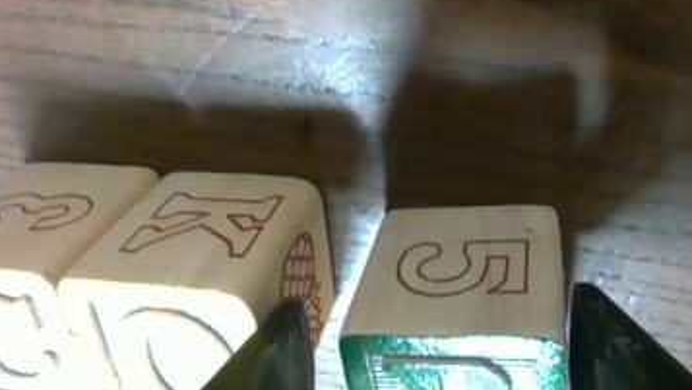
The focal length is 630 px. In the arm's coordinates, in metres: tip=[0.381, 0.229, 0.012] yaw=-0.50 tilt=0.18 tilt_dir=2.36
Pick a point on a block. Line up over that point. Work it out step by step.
Block: at (456, 315)
Spot straight below the gripper: (421, 346)
Offset right in the picture ≈ 0.006 m
Offset up in the picture ≈ 0.011 m
Picture right, in the arm's axes = (cos(yaw), sin(yaw)) = (cos(-0.50), sin(-0.50)) = (0.878, -0.479)
Picture up, in the arm's axes = (-sin(yaw), cos(yaw)) = (0.479, 0.878)
Move = offset right · picture right + offset up · picture up = 0.006 · (0.878, -0.479) + 0.011 · (0.479, 0.878) = (0.011, 0.007) m
Target = tip + move = (0.381, 0.229) + (0.011, 0.007) = (0.392, 0.236) m
Distance to move = √(0.011² + 0.007²) = 0.013 m
Lined up before moving (within 0.02 m)? 0.013 < 0.02, so yes
